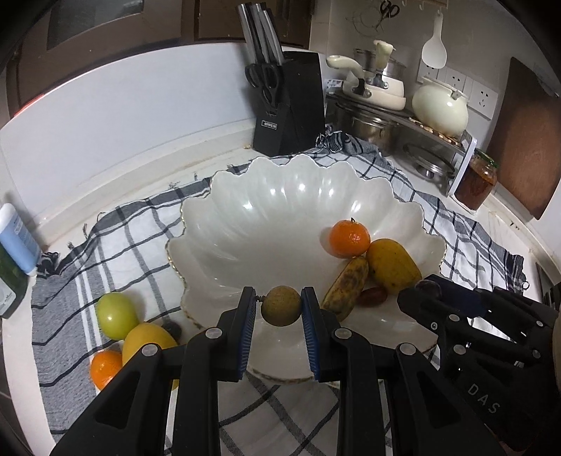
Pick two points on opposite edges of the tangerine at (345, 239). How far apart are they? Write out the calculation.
Actual size ~ 4.8 cm
Edges: (328, 243), (369, 234)
Size in pixels = sqrt((369 - 328)**2 + (243 - 234)**2) = 42 px
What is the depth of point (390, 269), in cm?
19.9
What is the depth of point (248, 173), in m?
0.27
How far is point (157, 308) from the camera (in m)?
0.20
